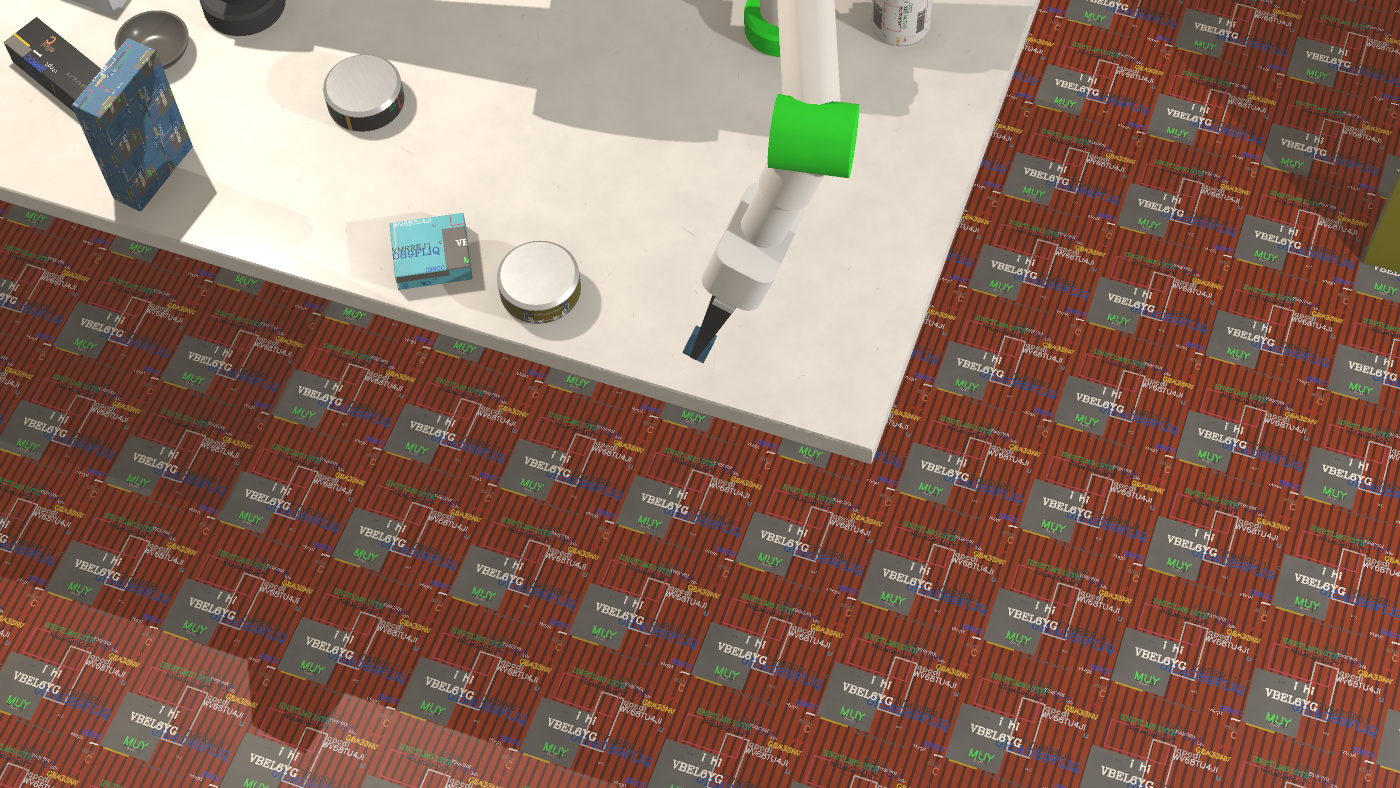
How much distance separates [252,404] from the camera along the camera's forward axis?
296.9 centimetres

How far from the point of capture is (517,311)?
7.504ft

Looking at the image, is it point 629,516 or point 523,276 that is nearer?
point 523,276

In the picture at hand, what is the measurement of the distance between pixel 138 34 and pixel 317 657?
804 mm

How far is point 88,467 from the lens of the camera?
9.609 feet

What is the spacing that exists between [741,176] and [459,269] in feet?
1.054

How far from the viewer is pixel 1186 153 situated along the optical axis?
10.265ft

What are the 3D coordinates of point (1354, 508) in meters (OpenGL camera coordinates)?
(0.838, -0.147, -2.850)

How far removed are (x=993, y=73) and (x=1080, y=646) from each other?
755 mm

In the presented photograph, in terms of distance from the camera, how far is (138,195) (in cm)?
236.6

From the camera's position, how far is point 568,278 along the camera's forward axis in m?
2.288

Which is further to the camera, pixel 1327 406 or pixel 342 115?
pixel 1327 406

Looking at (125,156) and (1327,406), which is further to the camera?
(1327,406)

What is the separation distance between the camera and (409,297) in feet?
7.622

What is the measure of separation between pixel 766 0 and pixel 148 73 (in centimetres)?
65.9

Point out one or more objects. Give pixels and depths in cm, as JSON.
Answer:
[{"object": "box", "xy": [430, 251], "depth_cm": 232.0}]

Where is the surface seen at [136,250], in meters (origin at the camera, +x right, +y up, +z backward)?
(-0.784, 0.200, -3.095)

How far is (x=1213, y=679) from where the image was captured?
274.1 cm
